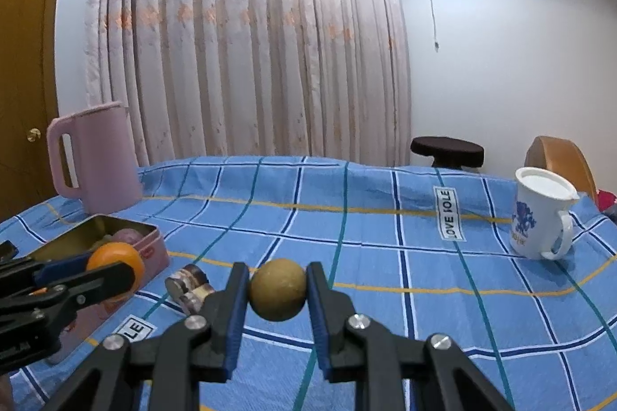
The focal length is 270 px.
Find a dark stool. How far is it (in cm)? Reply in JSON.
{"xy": [452, 153], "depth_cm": 164.0}
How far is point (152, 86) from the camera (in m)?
1.007
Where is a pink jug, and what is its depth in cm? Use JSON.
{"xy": [103, 149], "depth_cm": 44.5}
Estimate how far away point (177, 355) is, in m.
0.063
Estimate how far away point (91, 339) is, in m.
0.190
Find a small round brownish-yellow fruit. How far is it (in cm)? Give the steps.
Pixel: (276, 292)
Edge pixels: (277, 258), (277, 321)
Span in pixels = 321 - 258 = 63 px
Real span: about 2.7 cm
Distance = focal length * real span / span in pixels = 270 * 2.7 / 63 = 11.6 cm
